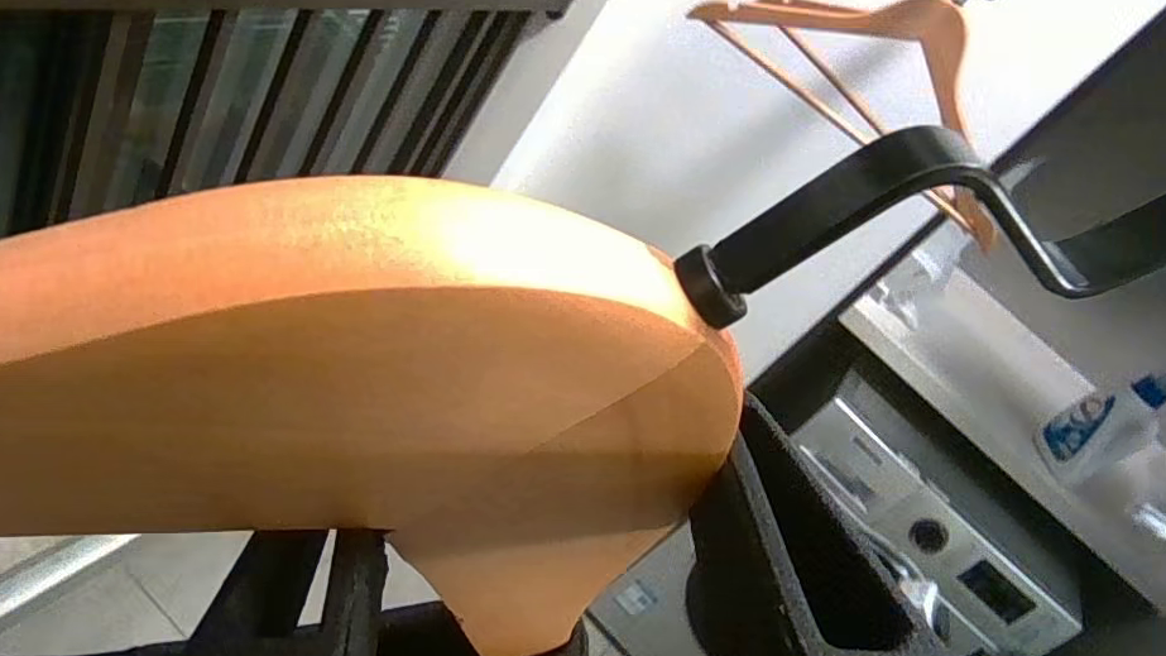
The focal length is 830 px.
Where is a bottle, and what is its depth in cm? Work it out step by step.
Location: (1102, 426)
Opposite edges: (1096, 391), (1131, 453)
Span in the image = sqrt((1131 - 1096)^2 + (453 - 391)^2) = 71 px
Actual span: about 11.1 cm
Depth = focal length * actual span / span in the image = 830 * 11.1 / 71 = 129.8 cm
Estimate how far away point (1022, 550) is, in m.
1.349
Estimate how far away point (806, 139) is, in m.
1.189
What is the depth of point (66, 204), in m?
0.840
